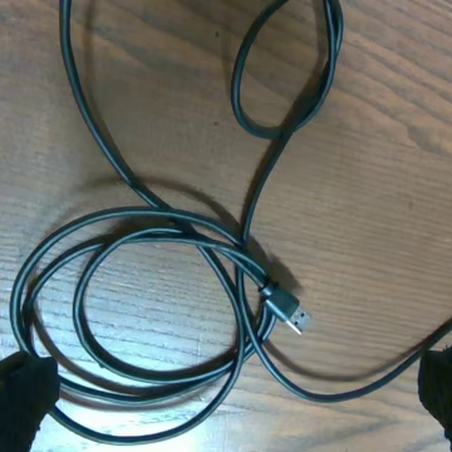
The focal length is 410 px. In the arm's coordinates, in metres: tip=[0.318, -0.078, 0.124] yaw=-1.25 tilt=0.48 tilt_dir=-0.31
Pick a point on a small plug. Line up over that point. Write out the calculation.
Small plug: pixel (283, 303)
Spot straight below the gripper: (164, 269)
Offset right in the image: about 0.065 m
Offset up in the image: about -0.020 m
Image right, in the arm's axes = (cos(yaw), sin(yaw)) = (cos(-1.25), sin(-1.25)) = (0.315, -0.949)
Image up, in the arm's axes = (-sin(yaw), cos(yaw)) = (0.949, 0.315)
Move = offset right * image right + offset up * image up = 0.065 * (0.315, -0.949) + (-0.020) * (0.949, 0.315) = (0.001, -0.068) m
Target = tip + move = (0.318, -0.078) + (0.001, -0.068) = (0.319, -0.146) m
Distance to move = sqrt(0.001^2 + (-0.068)^2) = 0.068 m
Already lined up (within 0.02 m)? 0.068 >= 0.02, so no
